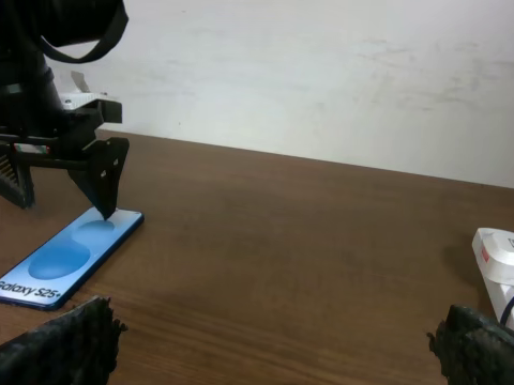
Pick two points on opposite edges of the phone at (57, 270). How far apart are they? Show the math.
Actual span: about 15.3 cm
Edge pixels: (14, 304), (133, 212)
Apparent span = sqrt((133 - 14)^2 + (304 - 212)^2) = 150 px
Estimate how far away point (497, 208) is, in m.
0.51
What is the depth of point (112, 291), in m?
0.33
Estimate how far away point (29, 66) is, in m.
0.27
